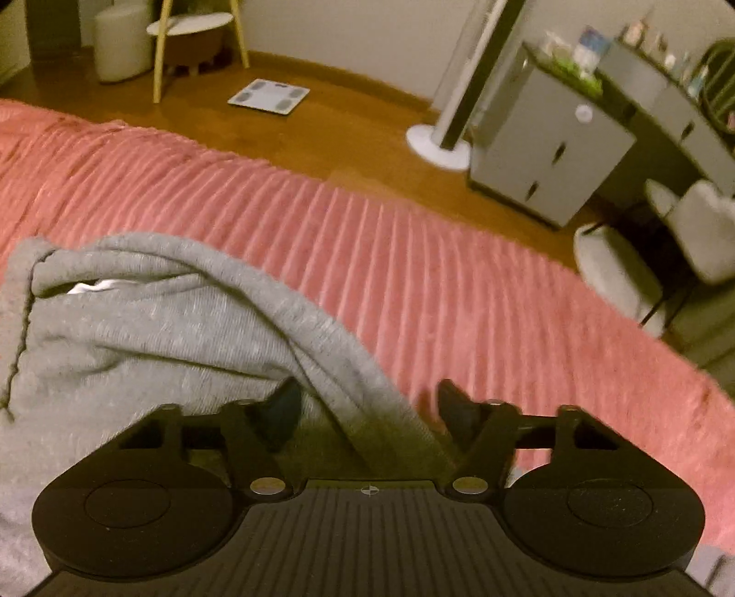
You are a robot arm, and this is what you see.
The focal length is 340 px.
Question: Checking: how far is the spot at pixel (432, 82) from my camera right now? Give it in millimeters.
Answer: 1306 millimetres.

Question: Estimate the depth separation of the spot at pixel (187, 56) relative to the spot at pixel (403, 490). Give it in millimeters.
Answer: 1047 millimetres.

Question: Judging from the image, how far is the spot at pixel (203, 53) from the spot at pixel (602, 87)? Give it in millimeters.
Answer: 1723 millimetres.

Question: How far away does the spot at pixel (201, 95) sit from the point where this was shot? Give it in millimeters.
Answer: 1103 millimetres.

